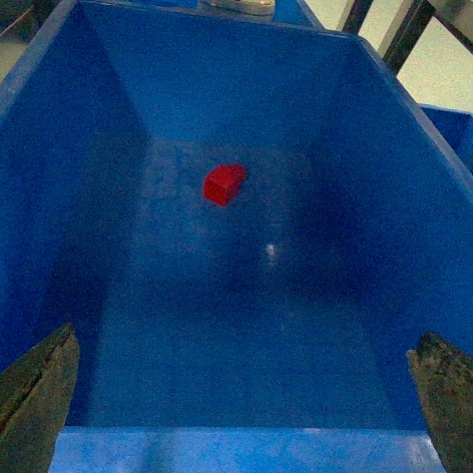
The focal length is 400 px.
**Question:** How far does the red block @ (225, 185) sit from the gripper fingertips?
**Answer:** 0.390 m

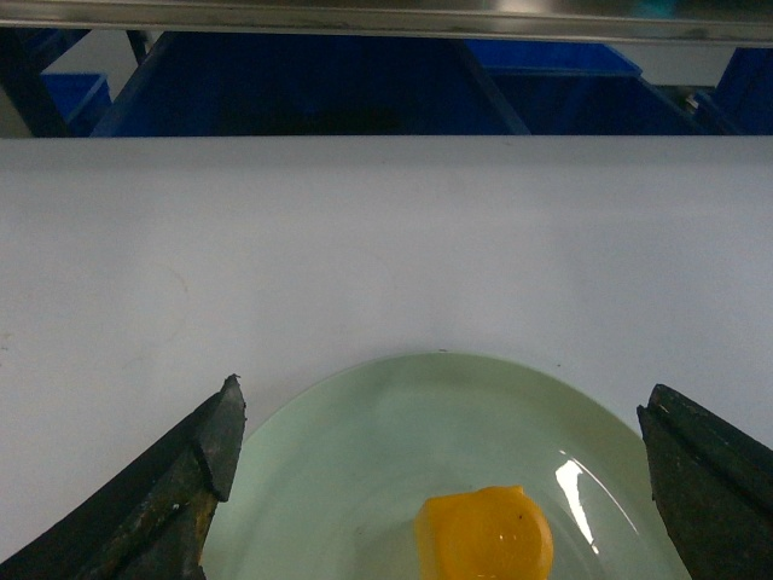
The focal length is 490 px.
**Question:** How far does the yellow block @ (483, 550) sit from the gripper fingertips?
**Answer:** 0.048 m

